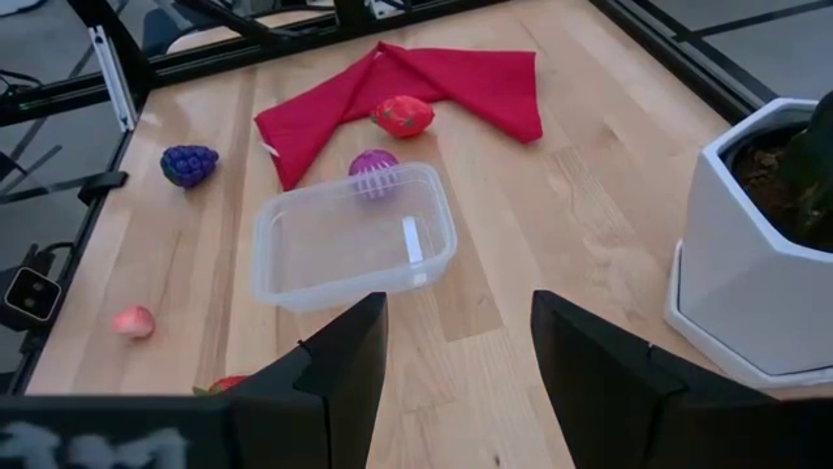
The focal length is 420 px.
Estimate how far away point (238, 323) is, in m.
0.38
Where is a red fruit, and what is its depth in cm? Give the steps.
Position in the image: (404, 115)
Edge pixels: (384, 101), (423, 129)
Span in the image = √((423 - 384)² + (129 - 101)²) = 48 px
Physical span ≈ 5.7 cm
Distance = focal length · physical span / span in the image = 420 · 5.7 / 48 = 49.9 cm
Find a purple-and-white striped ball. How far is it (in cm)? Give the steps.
Position in the image: (374, 160)
Edge pixels: (373, 150), (373, 198)
Span in the image = 198 - 150 = 48 px
Physical span ≈ 5.1 cm
Distance = focal length · physical span / span in the image = 420 · 5.1 / 48 = 44.6 cm
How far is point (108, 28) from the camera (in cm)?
61.2
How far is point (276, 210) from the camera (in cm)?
40.8
